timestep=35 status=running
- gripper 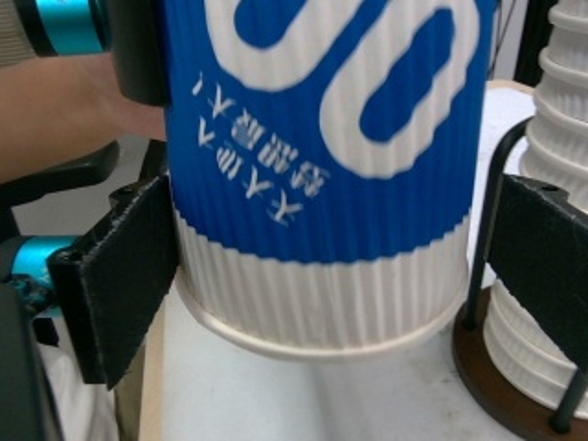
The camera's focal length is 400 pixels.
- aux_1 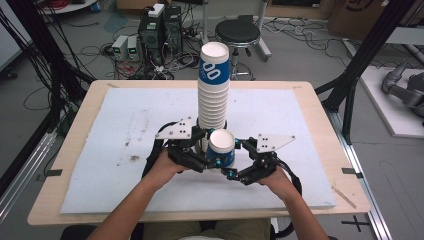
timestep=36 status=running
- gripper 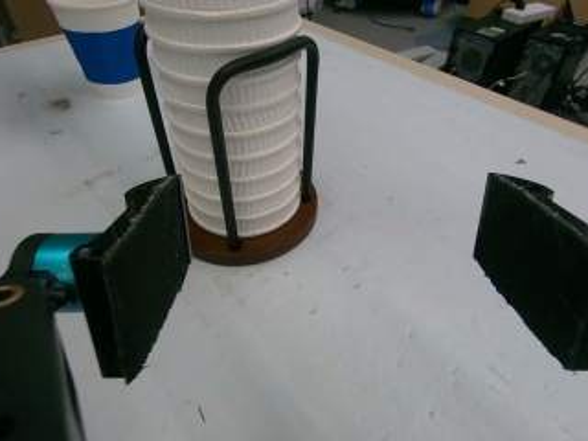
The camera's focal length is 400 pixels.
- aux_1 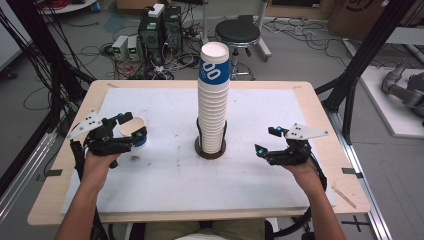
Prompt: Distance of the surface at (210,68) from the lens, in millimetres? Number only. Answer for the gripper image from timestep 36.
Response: 182

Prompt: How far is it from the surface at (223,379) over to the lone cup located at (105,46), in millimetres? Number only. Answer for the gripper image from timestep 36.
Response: 335

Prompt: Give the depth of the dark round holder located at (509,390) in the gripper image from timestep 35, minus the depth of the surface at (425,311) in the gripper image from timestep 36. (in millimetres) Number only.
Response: -38

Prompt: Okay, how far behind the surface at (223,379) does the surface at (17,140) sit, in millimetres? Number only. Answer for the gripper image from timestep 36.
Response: 159

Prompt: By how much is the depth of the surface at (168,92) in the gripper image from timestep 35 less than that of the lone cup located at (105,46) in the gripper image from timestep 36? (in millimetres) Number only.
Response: 305

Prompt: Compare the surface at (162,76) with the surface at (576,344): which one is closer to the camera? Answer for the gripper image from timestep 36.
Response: surface at (576,344)

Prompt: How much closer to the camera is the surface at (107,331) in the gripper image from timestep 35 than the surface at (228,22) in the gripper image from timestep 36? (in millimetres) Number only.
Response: 96

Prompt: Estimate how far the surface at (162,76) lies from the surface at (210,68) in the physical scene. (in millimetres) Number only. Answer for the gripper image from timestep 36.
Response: 33

